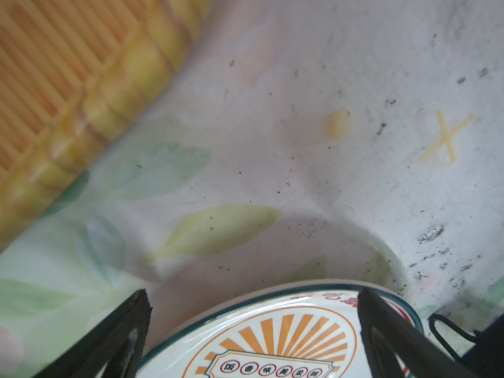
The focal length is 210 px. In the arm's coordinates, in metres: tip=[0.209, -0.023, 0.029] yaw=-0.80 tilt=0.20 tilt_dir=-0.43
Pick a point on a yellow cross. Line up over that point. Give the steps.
Yellow cross: pixel (446, 134)
Going straight down, the gripper lands at: (245, 267)
Error right in the image ≈ 0.102 m
Error up in the image ≈ 0.062 m
Image right, in the arm's axes = (cos(yaw), sin(yaw)) = (cos(-0.80), sin(-0.80)) = (0.697, -0.717)
Image up, in the arm's axes = (-sin(yaw), cos(yaw)) = (0.717, 0.697)
Move = error right · image right + error up · image up = 0.102 · (0.697, -0.717) + 0.062 · (0.717, 0.697) = (0.116, -0.030) m
Goal = tip + move = (0.209, -0.023) + (0.116, -0.030) = (0.325, -0.053) m
Length of the move = √(0.116² + (-0.030)²) = 0.120 m
Lined up already (within 0.02 m)? 0.120 ≥ 0.02, so no
